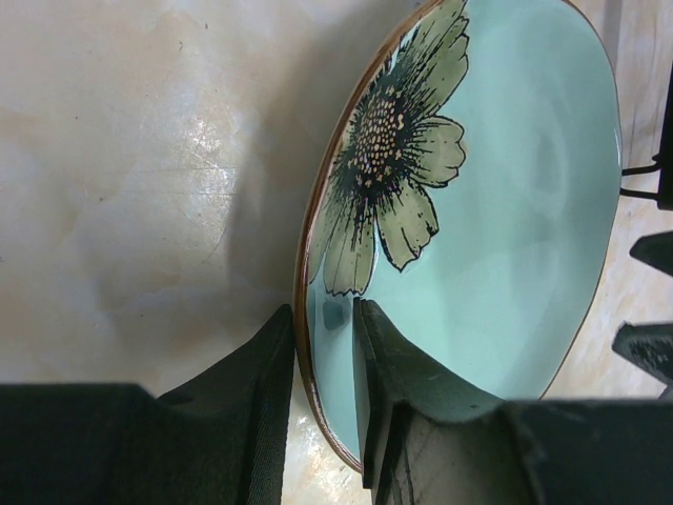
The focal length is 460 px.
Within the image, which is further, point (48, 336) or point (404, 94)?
point (404, 94)

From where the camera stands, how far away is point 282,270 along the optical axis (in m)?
0.15

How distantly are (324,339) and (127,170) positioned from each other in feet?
0.25

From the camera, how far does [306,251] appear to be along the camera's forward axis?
5.22 inches

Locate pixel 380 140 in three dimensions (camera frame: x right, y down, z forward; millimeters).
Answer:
(14, -36, 148)

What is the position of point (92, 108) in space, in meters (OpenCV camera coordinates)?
(-0.057, -0.034, 0.105)

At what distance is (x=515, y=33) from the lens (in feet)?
0.57

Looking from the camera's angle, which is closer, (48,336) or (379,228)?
(48,336)

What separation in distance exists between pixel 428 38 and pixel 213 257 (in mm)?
97

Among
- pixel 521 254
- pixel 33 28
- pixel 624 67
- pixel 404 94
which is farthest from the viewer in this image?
pixel 624 67

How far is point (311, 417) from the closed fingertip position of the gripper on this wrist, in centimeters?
4.9

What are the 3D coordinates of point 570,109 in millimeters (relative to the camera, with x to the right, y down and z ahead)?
(106, -65, 207)

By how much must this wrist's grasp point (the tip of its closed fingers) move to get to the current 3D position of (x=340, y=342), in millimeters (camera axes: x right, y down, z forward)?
(4, 11, 4)

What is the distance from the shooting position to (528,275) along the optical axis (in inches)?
8.85

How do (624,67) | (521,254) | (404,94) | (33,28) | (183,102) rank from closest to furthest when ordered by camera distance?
(33,28) → (183,102) → (404,94) → (521,254) → (624,67)

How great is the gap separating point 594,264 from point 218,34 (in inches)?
8.53

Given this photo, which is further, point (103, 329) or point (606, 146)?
point (606, 146)

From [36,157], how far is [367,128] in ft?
0.29

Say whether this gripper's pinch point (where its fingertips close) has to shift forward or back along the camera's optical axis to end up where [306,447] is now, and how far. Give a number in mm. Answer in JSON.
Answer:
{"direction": "forward", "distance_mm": 24}

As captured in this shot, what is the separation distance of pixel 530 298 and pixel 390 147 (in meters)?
0.12

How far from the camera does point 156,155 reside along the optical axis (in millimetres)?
116

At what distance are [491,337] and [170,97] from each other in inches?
6.96

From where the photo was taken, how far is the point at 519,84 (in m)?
0.19

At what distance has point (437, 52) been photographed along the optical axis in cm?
15.2

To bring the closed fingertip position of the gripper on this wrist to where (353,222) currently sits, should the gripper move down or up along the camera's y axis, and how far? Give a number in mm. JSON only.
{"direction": "up", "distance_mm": 29}

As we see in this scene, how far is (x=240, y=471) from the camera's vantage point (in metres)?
0.06

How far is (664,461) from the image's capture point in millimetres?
32
